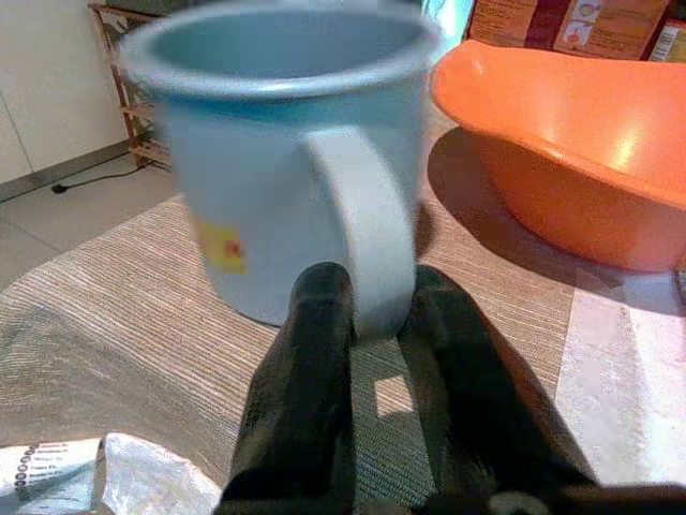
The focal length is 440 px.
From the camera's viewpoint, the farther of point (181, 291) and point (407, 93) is point (181, 291).
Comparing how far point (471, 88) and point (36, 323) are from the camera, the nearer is point (36, 323).
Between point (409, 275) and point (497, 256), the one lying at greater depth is point (497, 256).
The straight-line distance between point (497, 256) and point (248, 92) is 12.9 centimetres.
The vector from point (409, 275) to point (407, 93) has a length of 4.9 centimetres.
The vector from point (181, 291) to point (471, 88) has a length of 16.7 centimetres.
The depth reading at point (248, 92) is 9.2 centimetres.
